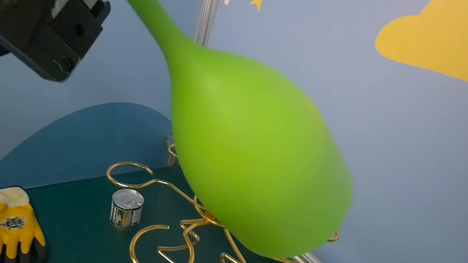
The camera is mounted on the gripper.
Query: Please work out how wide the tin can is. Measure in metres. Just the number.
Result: 0.072
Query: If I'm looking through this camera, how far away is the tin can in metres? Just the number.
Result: 0.634
